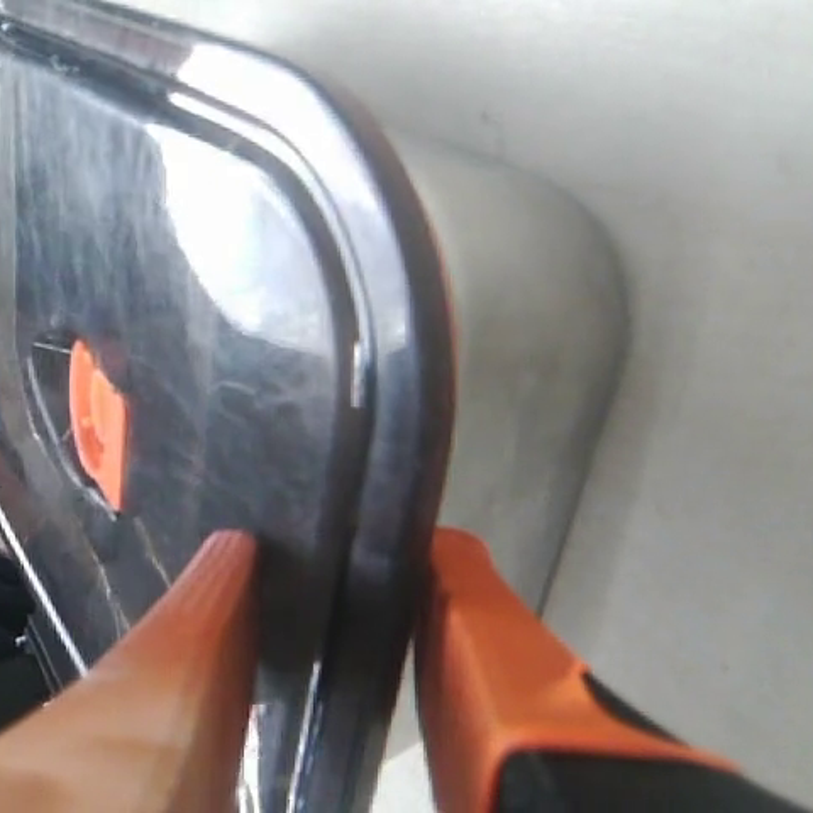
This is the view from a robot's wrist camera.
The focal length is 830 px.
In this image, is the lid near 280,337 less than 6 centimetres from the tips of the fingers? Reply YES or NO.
YES.

